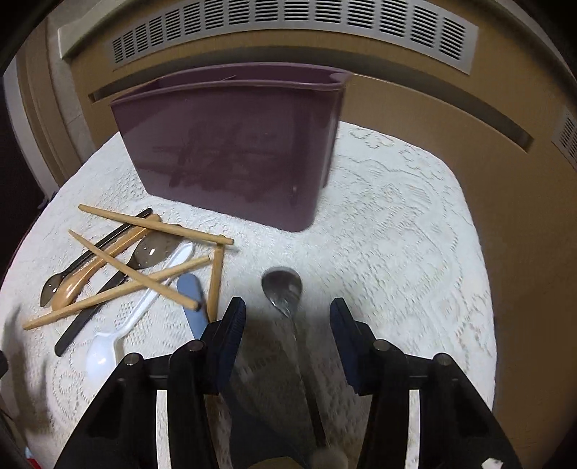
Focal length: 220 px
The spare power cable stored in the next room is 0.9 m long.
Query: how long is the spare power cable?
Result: 0.9 m
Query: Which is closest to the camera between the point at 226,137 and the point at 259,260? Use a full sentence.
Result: Between the point at 226,137 and the point at 259,260, the lens is nearest to the point at 226,137.
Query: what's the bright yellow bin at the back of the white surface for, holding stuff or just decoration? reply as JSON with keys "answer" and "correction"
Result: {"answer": "can't tell what it's for", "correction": "the bin is dark purple, not bright yellow"}
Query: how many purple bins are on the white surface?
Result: just one
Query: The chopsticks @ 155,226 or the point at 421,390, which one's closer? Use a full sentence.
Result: Of the point at 421,390 and the chopsticks @ 155,226, the shallower in depth is the point at 421,390.
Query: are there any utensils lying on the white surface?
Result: Yes, several utensils are lying on it.
